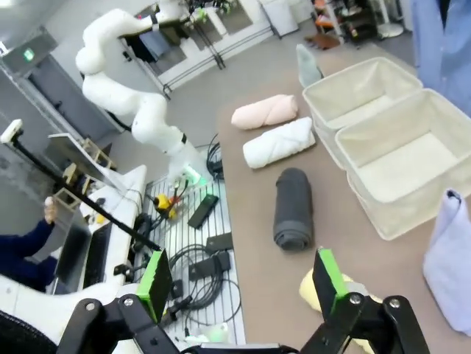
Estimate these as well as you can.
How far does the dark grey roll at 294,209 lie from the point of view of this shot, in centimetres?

~56.2 centimetres

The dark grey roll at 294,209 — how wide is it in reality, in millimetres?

~86 millimetres

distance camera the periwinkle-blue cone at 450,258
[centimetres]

~30.1 centimetres

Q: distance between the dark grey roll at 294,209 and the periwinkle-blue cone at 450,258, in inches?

~13.2 inches

